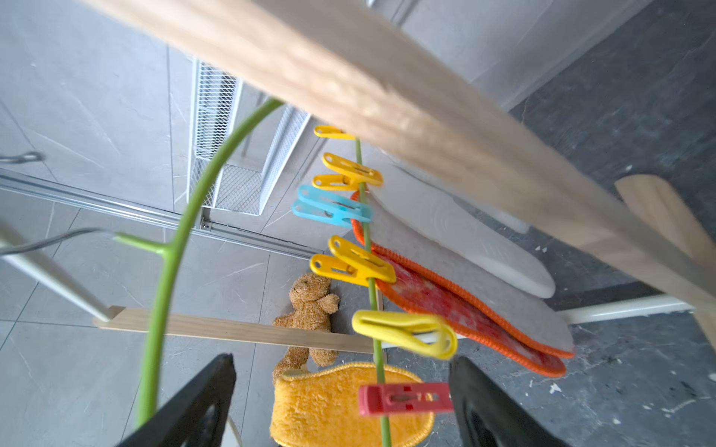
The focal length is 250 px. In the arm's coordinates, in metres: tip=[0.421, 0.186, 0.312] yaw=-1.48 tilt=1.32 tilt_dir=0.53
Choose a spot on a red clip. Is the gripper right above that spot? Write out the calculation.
Red clip: at (384, 399)
Going straight down, the gripper lands at: (640, 395)
Gap right in the image ≈ -0.026 m
Gap up in the image ≈ -0.009 m
Image right, in the arm's axes = (cos(yaw), sin(yaw)) = (cos(-1.48), sin(-1.48)) = (0.091, -0.996)
Image up, in the arm's axes = (-sin(yaw), cos(yaw)) = (0.996, 0.091)
Move = gap right × image right + gap up × image up = -0.026 × (0.091, -0.996) + (-0.009) × (0.996, 0.091) = (-0.011, 0.025) m
New position = tip + move = (0.421, 0.186) + (-0.011, 0.025) = (0.410, 0.211) m
Distance to move = √((-0.011)² + 0.025²) = 0.027 m
Lined up (within 0.02 m)? 0.027 ≥ 0.02, so no
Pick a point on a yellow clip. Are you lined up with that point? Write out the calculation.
Yellow clip: at (393, 328)
Going straight down, the gripper lands at: (640, 395)
Gap right in the image ≈ -0.021 m
Gap up in the image ≈ 0.023 m
Image right, in the arm's axes = (cos(yaw), sin(yaw)) = (cos(-1.48), sin(-1.48)) = (0.091, -0.996)
Image up, in the arm's axes = (-sin(yaw), cos(yaw)) = (0.996, 0.091)
Move = gap right × image right + gap up × image up = -0.021 × (0.091, -0.996) + 0.023 × (0.996, 0.091) = (0.021, 0.023) m
New position = tip + move = (0.421, 0.186) + (0.021, 0.023) = (0.442, 0.209) m
Distance to move = √(0.021² + 0.023²) = 0.031 m
Lined up (within 0.02 m)? 0.031 ≥ 0.02, so no
